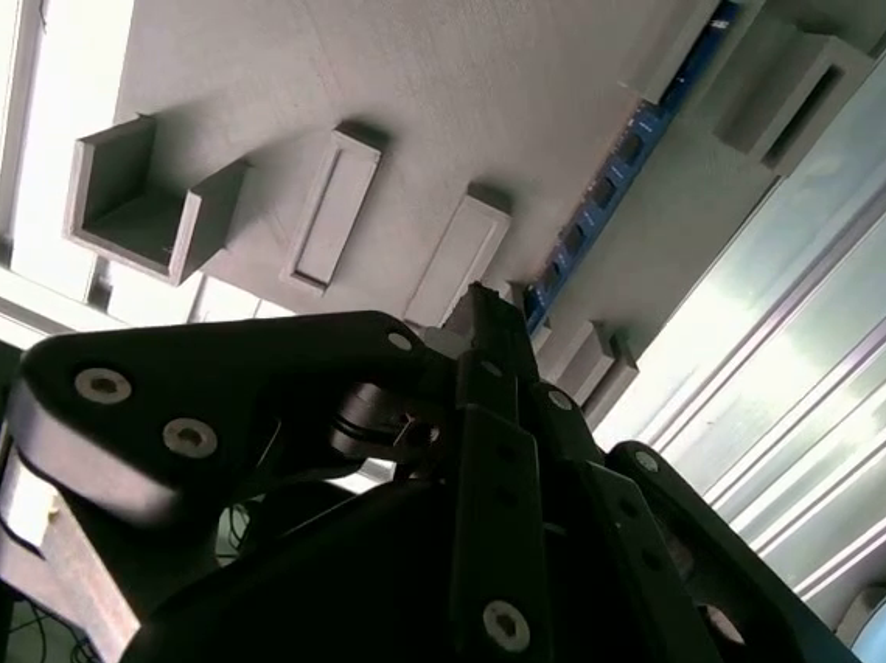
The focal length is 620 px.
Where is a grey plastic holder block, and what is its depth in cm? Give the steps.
Position in the image: (157, 232)
Endpoints: (73, 165), (229, 227)
Span in pixels = √((229 − 73)² + (227 − 165)²) = 168 px
True span ≈ 5.0 cm
Distance from the camera = focal length × true span / span in pixels = 620 × 5.0 / 168 = 18.5 cm
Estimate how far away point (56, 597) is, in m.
0.079
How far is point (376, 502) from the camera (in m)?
0.083
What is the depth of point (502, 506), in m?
0.082
